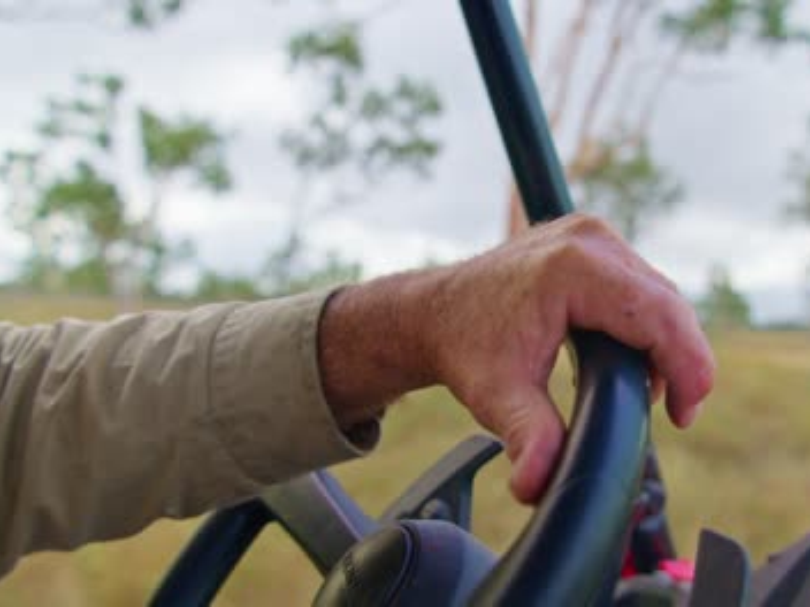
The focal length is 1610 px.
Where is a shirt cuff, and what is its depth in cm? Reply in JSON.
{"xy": [277, 392], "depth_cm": 84.1}
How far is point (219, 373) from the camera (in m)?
0.866
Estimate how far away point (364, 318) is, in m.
0.806
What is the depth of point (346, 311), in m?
0.823
